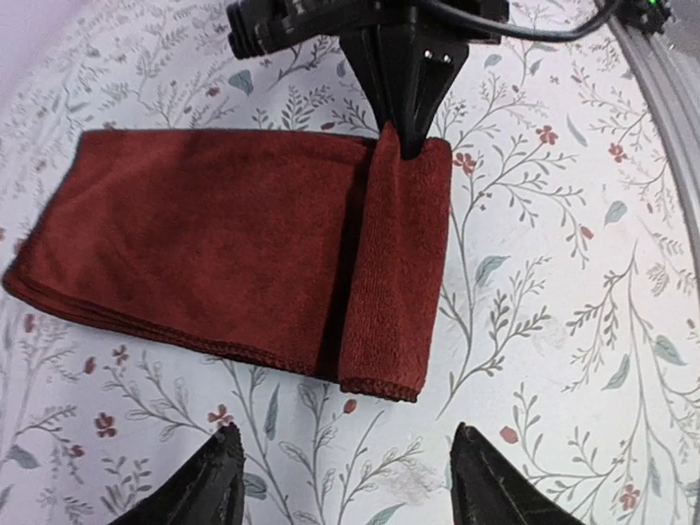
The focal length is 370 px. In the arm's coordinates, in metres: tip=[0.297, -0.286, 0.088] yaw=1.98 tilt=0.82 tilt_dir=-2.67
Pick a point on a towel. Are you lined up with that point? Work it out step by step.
Towel: pixel (286, 251)
Spot straight below the gripper: (361, 424)
Offset right in the picture ≈ -0.038 m
Offset up in the picture ≈ 0.090 m
Picture right, in the arm's axes = (cos(yaw), sin(yaw)) = (cos(1.98), sin(1.98)) = (-0.398, 0.917)
Picture up, in the arm's axes = (-sin(yaw), cos(yaw)) = (-0.917, -0.398)
Move = offset right · picture right + offset up · picture up = -0.038 · (-0.398, 0.917) + 0.090 · (-0.917, -0.398) = (-0.067, -0.071) m
Target = tip + move = (0.297, -0.286) + (-0.067, -0.071) = (0.230, -0.357) m
Distance to move = √((-0.067)² + (-0.071)²) = 0.098 m
Lined up (within 0.02 m)? 0.098 ≥ 0.02, so no
